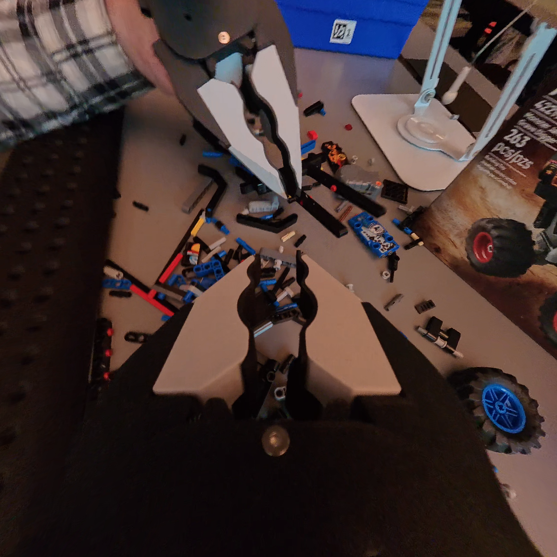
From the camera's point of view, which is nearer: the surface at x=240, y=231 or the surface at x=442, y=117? surface at x=240, y=231
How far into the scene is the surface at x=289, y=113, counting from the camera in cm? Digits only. 18.7
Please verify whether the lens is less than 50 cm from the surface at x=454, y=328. Yes.
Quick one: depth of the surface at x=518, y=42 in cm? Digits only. 182.7
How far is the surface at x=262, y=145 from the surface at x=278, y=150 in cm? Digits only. 13.5
